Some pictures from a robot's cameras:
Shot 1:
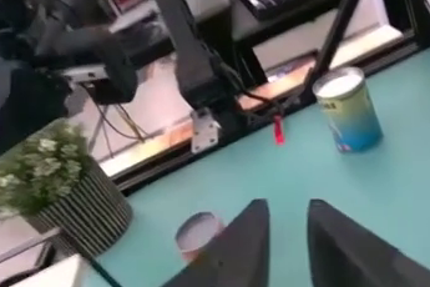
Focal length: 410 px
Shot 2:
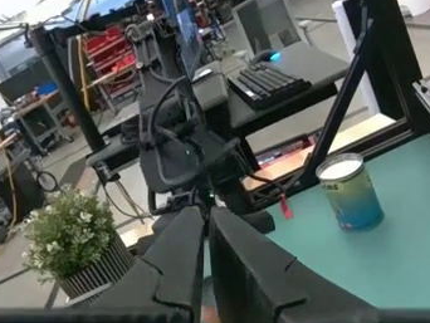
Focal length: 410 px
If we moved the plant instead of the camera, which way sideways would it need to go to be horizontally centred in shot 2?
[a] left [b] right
b
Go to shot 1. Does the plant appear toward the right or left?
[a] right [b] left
b
